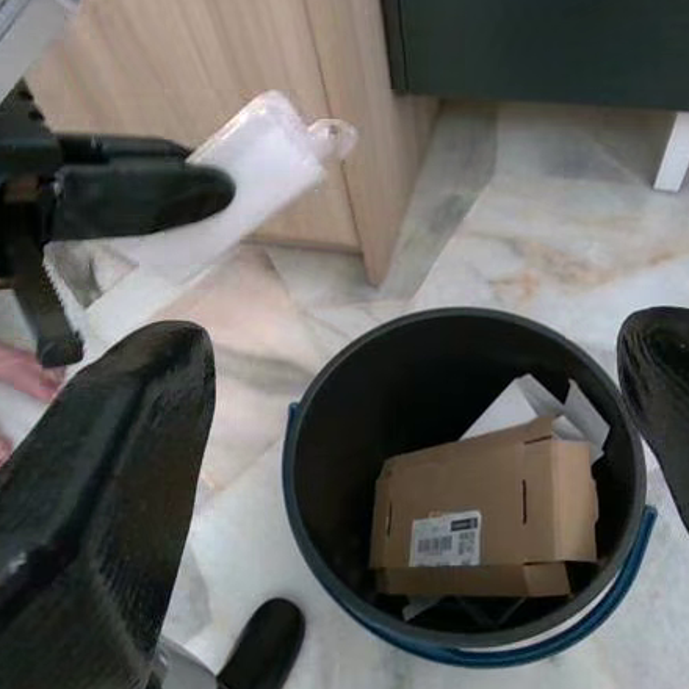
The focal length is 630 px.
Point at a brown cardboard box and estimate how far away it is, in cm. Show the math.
Pixel: (484, 514)
Edges: (483, 434), (483, 595)
Size in the image = 595 - 434 = 161 px
True size ≈ 15.4 cm
Depth = focal length * true size / size in the image = 630 * 15.4 / 161 = 60.3 cm
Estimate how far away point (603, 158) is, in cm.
102.2
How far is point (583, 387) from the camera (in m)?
0.565
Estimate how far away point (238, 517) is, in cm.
82.0
